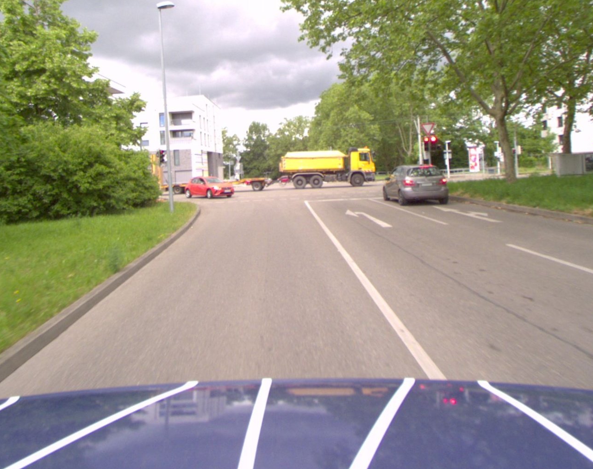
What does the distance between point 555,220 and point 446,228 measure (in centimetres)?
296

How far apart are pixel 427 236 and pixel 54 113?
68.9 ft

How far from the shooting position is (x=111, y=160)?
14.7 m

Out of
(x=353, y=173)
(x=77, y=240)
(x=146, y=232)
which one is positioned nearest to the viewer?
(x=77, y=240)

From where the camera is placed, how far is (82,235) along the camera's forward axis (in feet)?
33.9

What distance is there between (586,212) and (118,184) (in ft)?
49.1

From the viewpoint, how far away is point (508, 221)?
12.2 metres

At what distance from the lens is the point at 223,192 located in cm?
2660

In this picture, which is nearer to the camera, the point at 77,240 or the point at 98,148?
the point at 77,240

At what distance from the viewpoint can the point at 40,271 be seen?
22.0ft

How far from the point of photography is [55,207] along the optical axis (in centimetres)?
1681

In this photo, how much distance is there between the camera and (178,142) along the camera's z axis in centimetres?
6452

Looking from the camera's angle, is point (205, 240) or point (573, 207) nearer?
point (205, 240)

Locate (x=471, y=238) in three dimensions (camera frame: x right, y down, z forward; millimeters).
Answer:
(3847, 45, 9800)

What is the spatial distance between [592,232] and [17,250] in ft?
40.3

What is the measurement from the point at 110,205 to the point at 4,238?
697 cm

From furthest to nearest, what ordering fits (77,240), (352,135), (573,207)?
(352,135) → (573,207) → (77,240)

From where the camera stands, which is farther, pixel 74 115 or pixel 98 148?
pixel 74 115

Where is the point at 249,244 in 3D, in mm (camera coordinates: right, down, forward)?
(-1084, 198, 9676)

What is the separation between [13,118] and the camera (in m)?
10.2

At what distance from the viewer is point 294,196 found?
25.7 metres

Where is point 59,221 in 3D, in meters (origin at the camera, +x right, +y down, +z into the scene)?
(-8.65, -0.48, 14.92)

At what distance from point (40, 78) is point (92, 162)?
23.8ft
